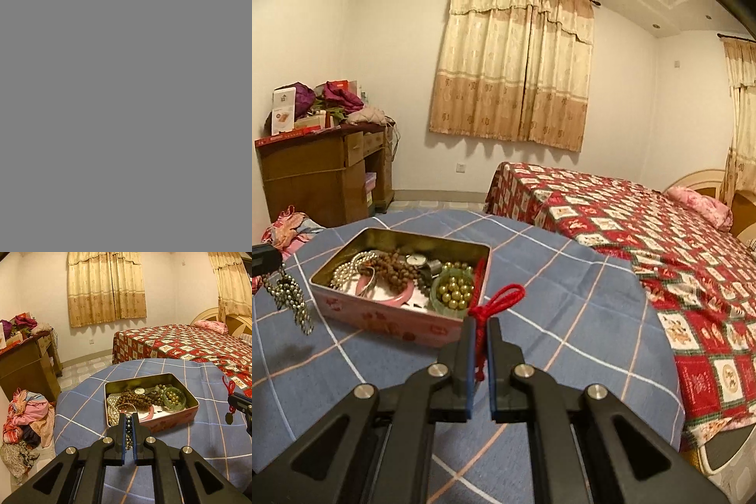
[request] Which one is closer to the lens, the spot at column 439, row 162 or the spot at column 362, row 176, in this image?
1) the spot at column 439, row 162 2) the spot at column 362, row 176
[reply] 2
[request] In this image, is the spot at column 637, row 140 over 100 centimetres away from the camera?
1) No 2) Yes
[reply] 2
[request] What's the distance to the spot at column 597, row 85 from the camera position?
1) 40 centimetres 2) 89 centimetres 3) 195 centimetres 4) 428 centimetres
[reply] 3
